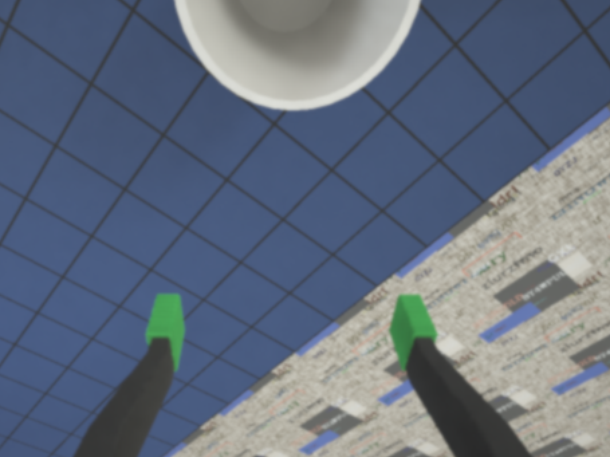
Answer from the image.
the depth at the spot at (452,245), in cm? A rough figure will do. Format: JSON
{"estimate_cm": 109}

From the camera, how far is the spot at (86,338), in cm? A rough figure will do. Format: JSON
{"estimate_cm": 30}

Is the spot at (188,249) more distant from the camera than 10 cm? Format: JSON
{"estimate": true}

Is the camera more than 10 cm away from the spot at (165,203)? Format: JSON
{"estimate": true}

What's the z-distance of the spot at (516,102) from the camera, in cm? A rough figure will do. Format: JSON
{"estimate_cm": 23}

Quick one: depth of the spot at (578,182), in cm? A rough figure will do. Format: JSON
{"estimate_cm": 102}

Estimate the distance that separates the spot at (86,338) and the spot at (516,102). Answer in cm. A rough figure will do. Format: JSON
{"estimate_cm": 32}

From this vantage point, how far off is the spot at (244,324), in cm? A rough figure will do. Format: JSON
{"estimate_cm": 30}

